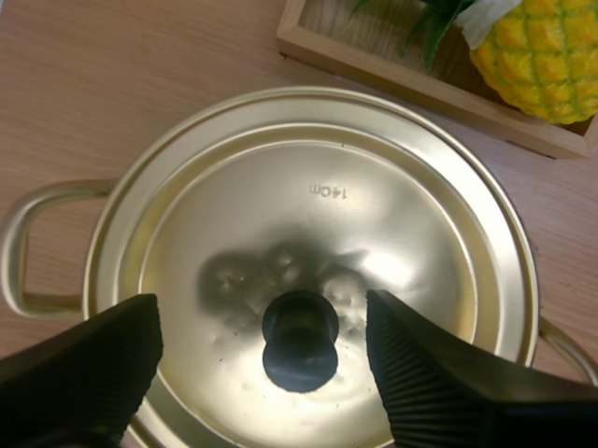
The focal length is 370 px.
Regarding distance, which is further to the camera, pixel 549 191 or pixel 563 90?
pixel 549 191

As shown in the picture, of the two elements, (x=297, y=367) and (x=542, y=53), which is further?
(x=542, y=53)

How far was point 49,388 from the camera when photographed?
0.228ft

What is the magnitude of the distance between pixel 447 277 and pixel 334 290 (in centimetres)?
4.4

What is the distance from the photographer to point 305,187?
13.3cm

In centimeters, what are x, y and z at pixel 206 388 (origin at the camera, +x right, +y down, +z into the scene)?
(-4.0, 6.8, 14.8)

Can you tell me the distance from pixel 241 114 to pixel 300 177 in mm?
30

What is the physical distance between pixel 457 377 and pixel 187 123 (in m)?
0.11

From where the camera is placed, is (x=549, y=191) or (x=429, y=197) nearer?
(x=429, y=197)

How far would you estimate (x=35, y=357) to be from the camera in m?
0.07

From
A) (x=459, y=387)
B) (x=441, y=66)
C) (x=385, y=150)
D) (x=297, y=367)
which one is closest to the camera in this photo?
(x=459, y=387)

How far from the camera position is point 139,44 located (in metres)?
0.19

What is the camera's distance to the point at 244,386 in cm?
14.6

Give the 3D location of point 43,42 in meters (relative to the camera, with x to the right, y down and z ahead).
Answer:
(-0.140, -0.097, 0.192)

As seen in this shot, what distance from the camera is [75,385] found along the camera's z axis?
0.08m

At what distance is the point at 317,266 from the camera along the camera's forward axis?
0.434 ft

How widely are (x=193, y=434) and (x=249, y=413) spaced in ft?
0.08

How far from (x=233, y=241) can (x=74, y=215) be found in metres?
0.13

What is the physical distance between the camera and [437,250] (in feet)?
0.45

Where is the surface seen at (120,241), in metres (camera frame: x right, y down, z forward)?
(-0.069, 0.007, 0.135)

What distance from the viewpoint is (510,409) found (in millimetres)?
48

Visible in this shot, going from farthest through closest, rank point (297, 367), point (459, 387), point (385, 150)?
point (385, 150), point (297, 367), point (459, 387)

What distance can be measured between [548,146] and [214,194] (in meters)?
0.16
